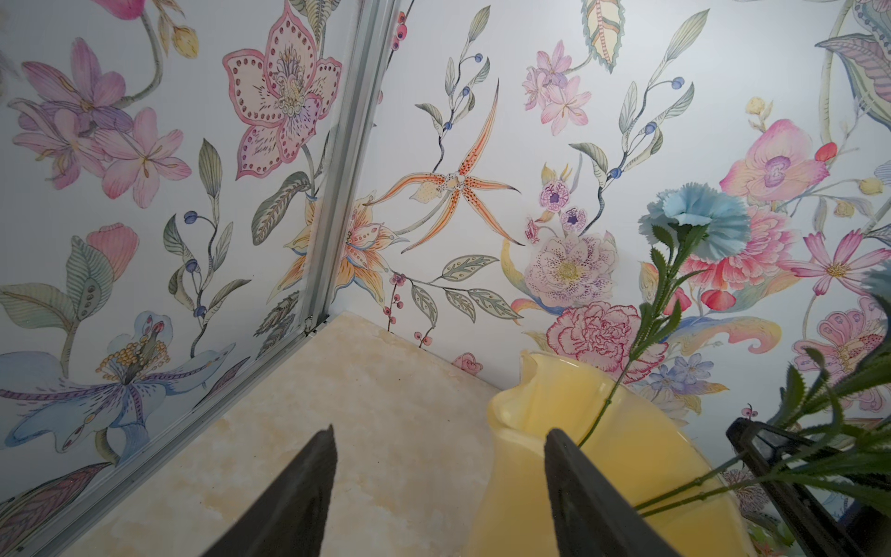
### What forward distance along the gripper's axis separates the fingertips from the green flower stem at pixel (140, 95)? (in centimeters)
approx. 18.0 centimeters

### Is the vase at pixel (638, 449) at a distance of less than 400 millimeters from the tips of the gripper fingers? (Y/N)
Y

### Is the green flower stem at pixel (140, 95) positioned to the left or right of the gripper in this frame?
left

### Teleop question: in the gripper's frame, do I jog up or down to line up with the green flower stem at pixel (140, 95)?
up

